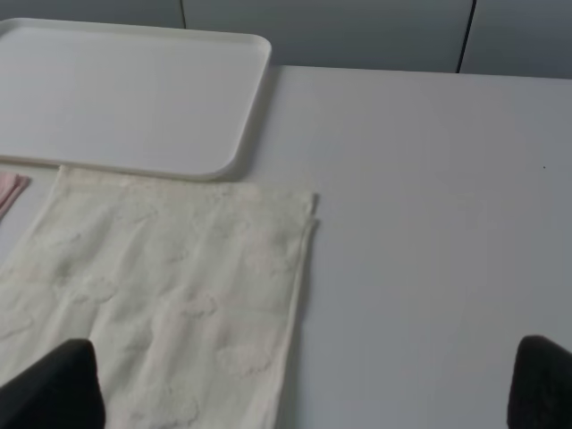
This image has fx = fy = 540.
> Tell me the distance from the viewpoint to the surface at (66, 138). Answer in inches. A rough figure will do.
22 in
> What's the depth of the surface at (128, 37) in this frame, in inches? A rough figure will do.
28 in
> Quick one: depth of the surface at (281, 105), in inches? A rough figure will do.
24 in
> Not the pixel distance, the real one: how far is the surface at (319, 351) from the surface at (187, 48), in inches? A rough figure will do.
18 in
> Work out how far the surface at (445, 165) is from the camera's viewpoint. Answer in inches. A rough figure will do.
21 in
> For the surface at (187, 48) and the surface at (319, 351), how much farther from the camera is the first, in inches? A rough figure will do.
11 in
> Distance, the surface at (445, 165) to the surface at (66, 138), in inches? A rough figure will do.
15 in
